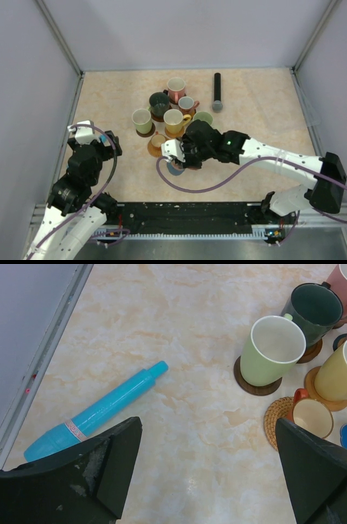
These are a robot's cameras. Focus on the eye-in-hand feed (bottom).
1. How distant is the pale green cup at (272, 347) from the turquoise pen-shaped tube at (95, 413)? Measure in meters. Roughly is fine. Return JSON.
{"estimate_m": 0.29}
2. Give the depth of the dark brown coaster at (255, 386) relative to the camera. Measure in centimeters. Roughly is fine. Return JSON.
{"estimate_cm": 41}
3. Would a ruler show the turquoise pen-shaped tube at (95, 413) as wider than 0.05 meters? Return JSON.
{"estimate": false}
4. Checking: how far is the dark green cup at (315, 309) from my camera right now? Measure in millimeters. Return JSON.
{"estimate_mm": 420}
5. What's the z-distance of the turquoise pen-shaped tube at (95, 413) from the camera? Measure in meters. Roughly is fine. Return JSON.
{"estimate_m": 0.34}
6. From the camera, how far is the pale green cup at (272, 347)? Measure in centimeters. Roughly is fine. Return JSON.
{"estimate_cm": 39}
